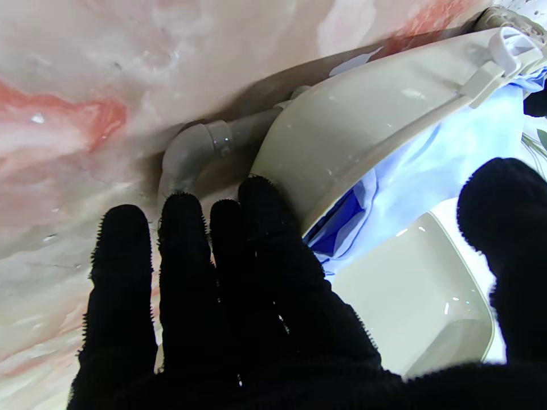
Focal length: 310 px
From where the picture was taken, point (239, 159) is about 16 centimetres away.
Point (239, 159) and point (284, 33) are 6 centimetres apart.
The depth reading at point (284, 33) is 14 centimetres.
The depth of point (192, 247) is 10 centimetres.
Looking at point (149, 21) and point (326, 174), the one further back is point (326, 174).
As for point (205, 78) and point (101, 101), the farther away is point (205, 78).
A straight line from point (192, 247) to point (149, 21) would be 7 centimetres long.
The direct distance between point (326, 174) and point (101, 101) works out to 8 centimetres.
